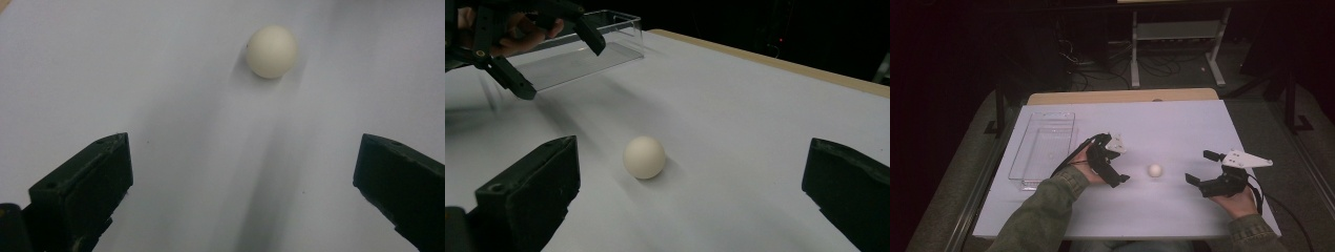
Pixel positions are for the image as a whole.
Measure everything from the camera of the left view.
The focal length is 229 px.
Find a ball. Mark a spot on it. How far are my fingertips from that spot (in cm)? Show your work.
Where the fingertips would meet: at (242, 141), depth ≈ 11.4 cm
Ball: at (271, 51), depth ≈ 16.8 cm
Forward = object depth - fingertip depth = 16.8 - 11.4 = 5.4 cm
Right of the fingertips ≈ 2.6 cm
Down from the fingertips ≈ -6.2 cm
Total distance = √(forward² + right² + down²) = √(5.4² + 2.6² + (-6.2)²) = 8.6 cm
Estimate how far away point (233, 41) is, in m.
0.222
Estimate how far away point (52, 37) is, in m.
0.257
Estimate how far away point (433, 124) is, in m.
0.170
